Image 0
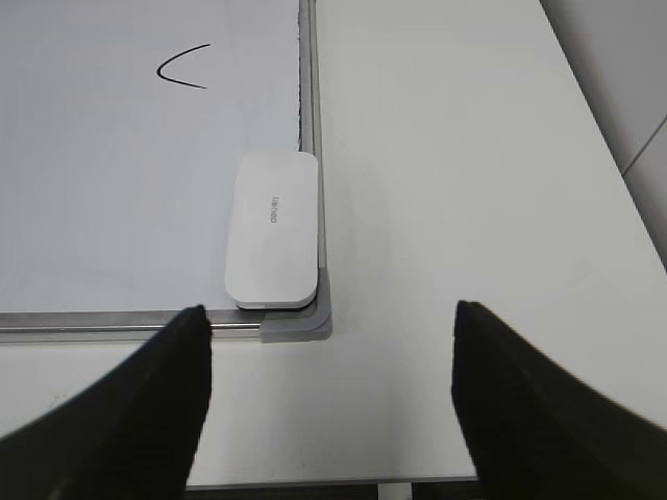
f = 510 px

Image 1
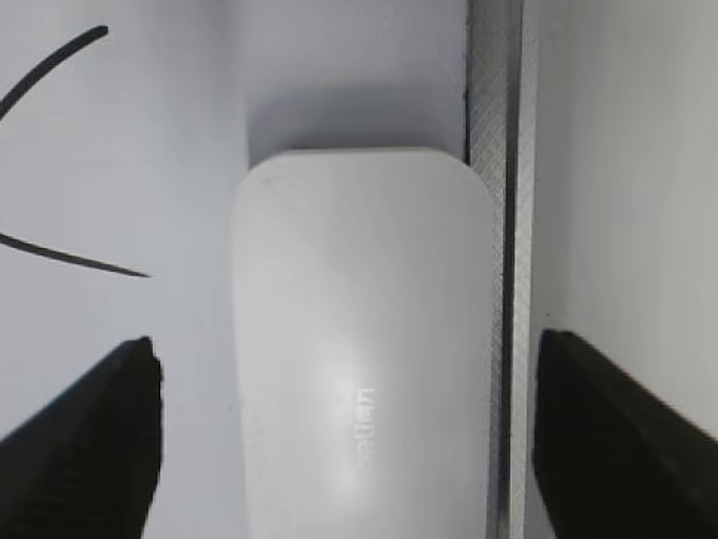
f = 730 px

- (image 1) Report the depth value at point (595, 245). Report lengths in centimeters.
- 21.1 cm
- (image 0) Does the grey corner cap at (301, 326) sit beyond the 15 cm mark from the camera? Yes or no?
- yes
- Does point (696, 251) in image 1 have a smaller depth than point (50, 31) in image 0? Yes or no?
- yes
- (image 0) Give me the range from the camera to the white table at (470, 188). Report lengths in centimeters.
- 41.6 cm
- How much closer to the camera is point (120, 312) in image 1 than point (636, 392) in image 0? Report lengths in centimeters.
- 10.6 cm
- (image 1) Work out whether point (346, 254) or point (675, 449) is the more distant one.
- point (346, 254)
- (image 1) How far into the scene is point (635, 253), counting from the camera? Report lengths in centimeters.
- 21.2 cm
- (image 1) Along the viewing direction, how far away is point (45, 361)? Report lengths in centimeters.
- 22.0 cm
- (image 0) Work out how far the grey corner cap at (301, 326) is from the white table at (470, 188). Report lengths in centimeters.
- 18.6 cm
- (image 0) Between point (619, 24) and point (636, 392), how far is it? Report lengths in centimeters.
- 34.3 cm
